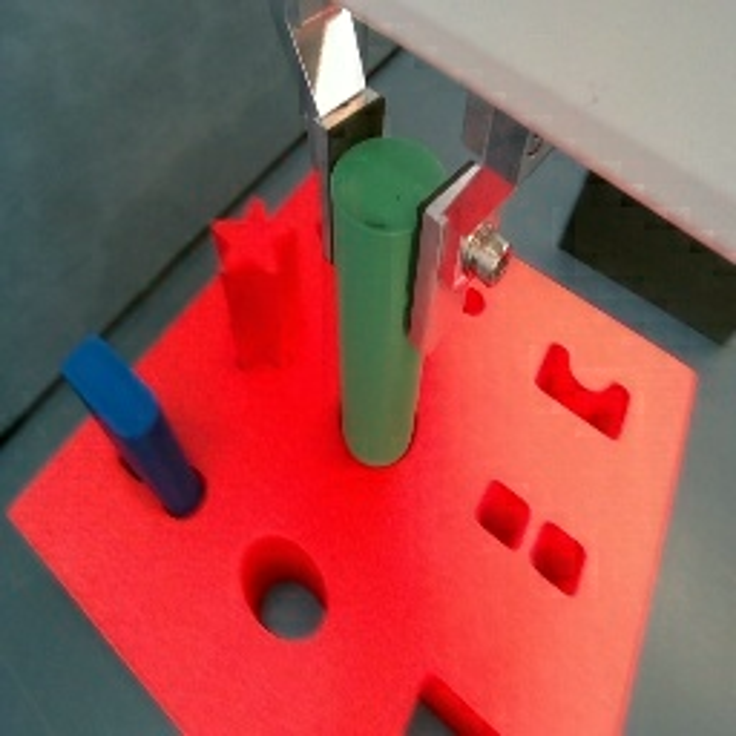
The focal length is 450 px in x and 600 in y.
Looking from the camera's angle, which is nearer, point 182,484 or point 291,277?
point 182,484

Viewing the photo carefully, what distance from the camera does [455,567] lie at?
7.10 inches

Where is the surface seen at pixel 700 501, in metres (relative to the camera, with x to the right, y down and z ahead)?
(0.191, 0.055, 0.250)

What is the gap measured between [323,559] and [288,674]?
1.32 inches

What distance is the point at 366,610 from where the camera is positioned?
0.172 metres

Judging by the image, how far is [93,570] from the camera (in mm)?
175

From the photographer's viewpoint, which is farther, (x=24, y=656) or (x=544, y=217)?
(x=544, y=217)

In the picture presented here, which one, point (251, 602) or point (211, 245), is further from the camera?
point (211, 245)

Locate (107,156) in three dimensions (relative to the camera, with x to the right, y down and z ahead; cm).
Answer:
(-15.8, -10.1, 28.0)

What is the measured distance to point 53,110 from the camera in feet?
0.858

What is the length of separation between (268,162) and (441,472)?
24.5 cm

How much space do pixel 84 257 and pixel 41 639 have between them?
16.2cm

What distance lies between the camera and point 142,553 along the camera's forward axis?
0.585ft

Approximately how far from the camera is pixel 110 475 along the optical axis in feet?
0.628

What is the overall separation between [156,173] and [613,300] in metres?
0.320

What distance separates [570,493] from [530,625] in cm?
4.9

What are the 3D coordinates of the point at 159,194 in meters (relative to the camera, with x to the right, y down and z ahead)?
(-0.134, -0.089, 0.301)

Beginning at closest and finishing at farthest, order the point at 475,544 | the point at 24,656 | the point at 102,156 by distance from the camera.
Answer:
the point at 475,544, the point at 24,656, the point at 102,156

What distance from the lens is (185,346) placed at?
22.2cm

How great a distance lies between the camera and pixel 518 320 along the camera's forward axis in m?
0.237

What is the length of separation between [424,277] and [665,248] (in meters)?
0.252

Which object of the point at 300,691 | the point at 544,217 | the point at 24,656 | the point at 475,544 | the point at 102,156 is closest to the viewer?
the point at 300,691

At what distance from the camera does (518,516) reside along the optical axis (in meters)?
0.197
